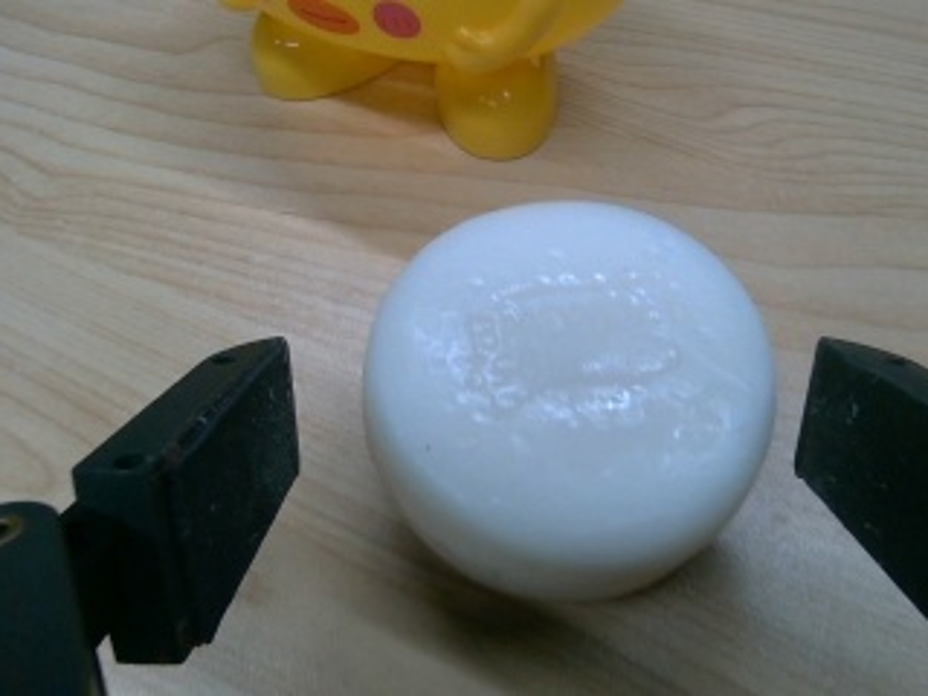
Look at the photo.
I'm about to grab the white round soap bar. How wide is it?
Something like 59 mm.
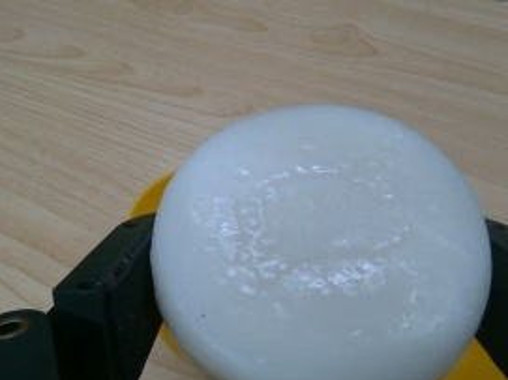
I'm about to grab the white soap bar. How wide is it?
Something like 61 mm.
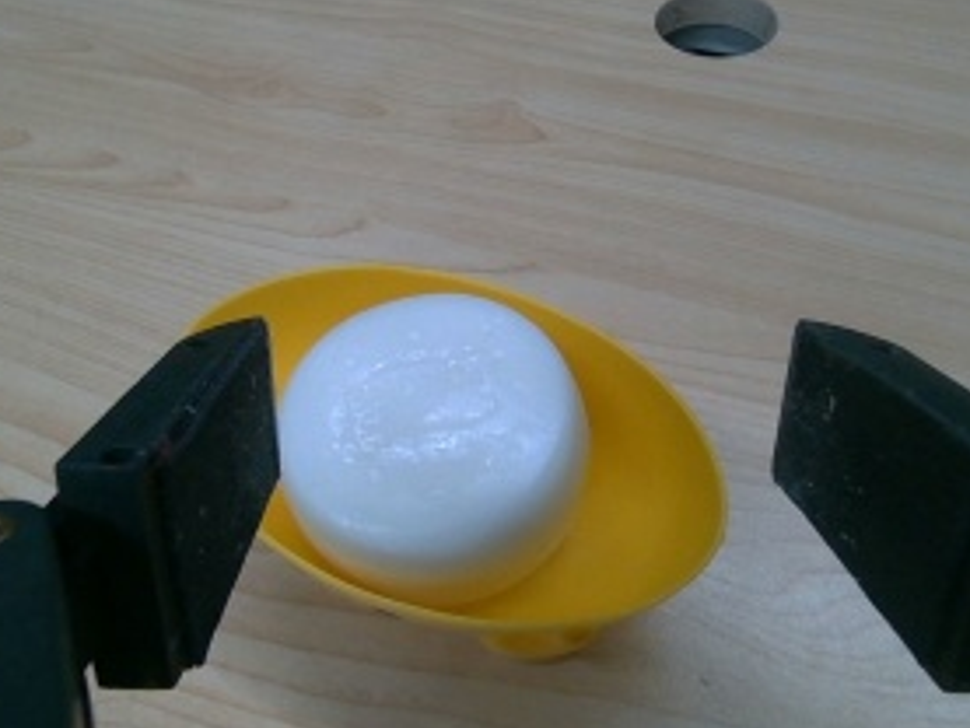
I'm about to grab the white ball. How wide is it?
Something like 61 mm.
